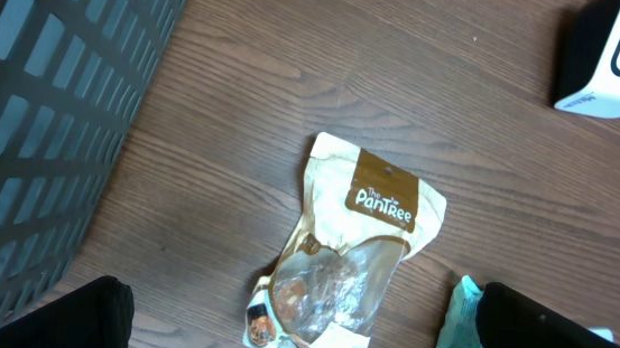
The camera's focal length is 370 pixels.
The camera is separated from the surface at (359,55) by 39 cm.
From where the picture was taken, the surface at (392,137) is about 39 cm away.
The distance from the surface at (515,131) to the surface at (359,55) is 20 cm.
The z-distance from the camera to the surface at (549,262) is 41 cm.
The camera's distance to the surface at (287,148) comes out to 37 cm.
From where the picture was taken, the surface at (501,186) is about 41 cm away.
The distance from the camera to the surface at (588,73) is 37 cm.
